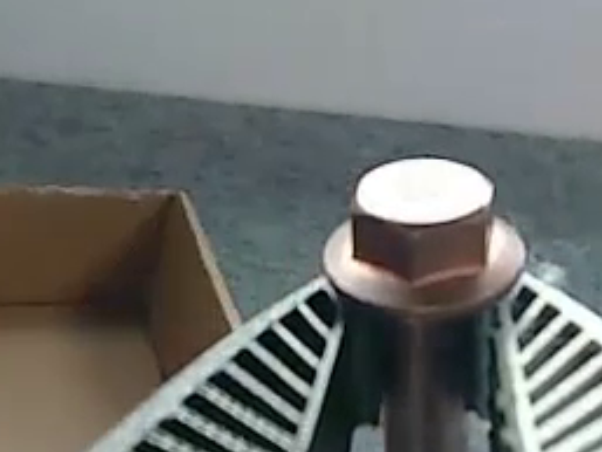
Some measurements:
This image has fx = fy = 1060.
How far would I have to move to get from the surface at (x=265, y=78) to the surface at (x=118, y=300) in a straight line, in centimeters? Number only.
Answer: 18.5
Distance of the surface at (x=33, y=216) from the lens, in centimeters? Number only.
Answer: 37.4
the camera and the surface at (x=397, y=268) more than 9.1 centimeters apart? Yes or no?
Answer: yes
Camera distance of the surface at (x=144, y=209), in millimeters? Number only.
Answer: 387
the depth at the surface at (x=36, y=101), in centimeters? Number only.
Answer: 50.8
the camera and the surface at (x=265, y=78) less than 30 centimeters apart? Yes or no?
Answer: no
